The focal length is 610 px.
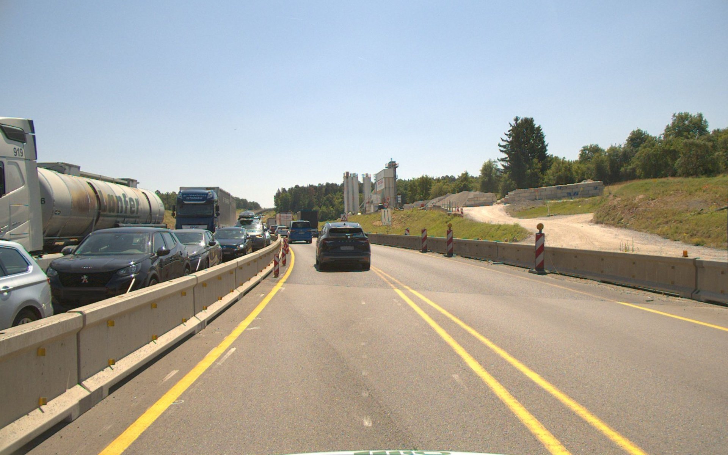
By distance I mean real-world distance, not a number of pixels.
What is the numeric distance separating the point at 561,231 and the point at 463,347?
140ft

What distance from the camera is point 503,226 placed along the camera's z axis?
2180 inches

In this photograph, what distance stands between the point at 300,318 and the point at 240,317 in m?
1.09

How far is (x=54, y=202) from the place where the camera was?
15604 millimetres

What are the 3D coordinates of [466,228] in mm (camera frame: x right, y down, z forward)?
(9790, 486, 61947)

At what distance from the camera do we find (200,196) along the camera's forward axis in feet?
130

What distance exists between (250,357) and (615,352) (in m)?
4.39

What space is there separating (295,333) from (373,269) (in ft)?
40.6

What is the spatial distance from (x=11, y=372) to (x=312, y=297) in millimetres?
9299

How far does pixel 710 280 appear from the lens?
1202cm

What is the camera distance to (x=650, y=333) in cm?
866

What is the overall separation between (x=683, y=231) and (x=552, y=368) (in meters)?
37.6

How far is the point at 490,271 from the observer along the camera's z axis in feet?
64.0

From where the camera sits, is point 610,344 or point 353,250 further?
point 353,250

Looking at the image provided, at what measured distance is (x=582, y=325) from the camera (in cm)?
941

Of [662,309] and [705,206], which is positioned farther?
[705,206]

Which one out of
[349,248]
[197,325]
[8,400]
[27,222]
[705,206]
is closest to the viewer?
[8,400]

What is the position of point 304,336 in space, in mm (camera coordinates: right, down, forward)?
(-933, 1529, 8740)

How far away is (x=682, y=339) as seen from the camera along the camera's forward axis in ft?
26.5

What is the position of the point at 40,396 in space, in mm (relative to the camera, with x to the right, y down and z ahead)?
(-2459, 1224, 4568)

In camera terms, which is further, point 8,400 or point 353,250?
point 353,250

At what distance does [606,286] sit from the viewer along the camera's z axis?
14566mm

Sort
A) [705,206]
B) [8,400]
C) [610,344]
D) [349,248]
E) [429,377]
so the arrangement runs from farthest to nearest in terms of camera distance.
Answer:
1. [705,206]
2. [349,248]
3. [610,344]
4. [429,377]
5. [8,400]
